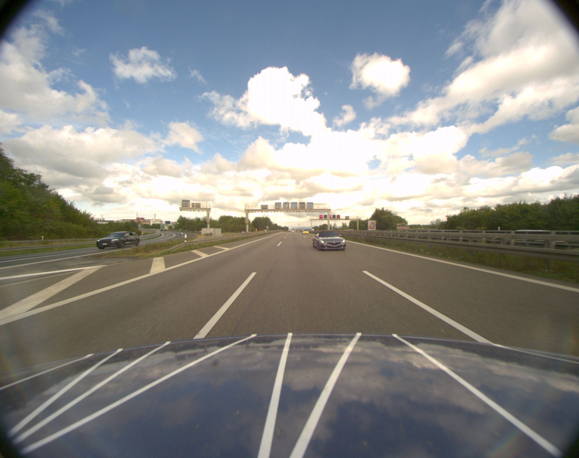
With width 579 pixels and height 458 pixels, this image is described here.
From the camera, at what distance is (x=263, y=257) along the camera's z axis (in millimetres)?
11940

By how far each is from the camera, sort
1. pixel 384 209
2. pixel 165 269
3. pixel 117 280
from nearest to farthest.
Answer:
1. pixel 117 280
2. pixel 165 269
3. pixel 384 209

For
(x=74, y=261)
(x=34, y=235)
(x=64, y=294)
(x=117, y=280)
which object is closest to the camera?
(x=64, y=294)

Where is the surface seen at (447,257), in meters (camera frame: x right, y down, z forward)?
(7.90, 1.32, 10.25)

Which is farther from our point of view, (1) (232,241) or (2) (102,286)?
(1) (232,241)

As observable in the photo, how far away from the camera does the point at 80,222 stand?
187 ft

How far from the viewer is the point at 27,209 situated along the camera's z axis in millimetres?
41818

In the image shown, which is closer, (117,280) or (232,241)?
(117,280)

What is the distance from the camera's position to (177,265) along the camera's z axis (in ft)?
33.9

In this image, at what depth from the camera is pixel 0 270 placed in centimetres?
976

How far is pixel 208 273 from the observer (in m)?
8.00

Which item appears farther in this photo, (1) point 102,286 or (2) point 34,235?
(2) point 34,235

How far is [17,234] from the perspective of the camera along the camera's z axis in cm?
3667

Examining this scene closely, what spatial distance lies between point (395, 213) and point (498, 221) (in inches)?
1053

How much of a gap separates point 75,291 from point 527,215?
234 feet

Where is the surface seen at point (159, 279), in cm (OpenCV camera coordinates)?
(-470, 174, 729)

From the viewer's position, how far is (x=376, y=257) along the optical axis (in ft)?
36.6

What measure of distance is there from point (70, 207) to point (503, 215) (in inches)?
4661

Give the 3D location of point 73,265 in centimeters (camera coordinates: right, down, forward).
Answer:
(-1171, 185, 1095)

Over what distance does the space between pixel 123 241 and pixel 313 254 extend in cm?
2098

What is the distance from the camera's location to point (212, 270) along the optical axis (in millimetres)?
8505

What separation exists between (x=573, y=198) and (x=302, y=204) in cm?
5279

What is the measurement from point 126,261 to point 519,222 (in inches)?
2930
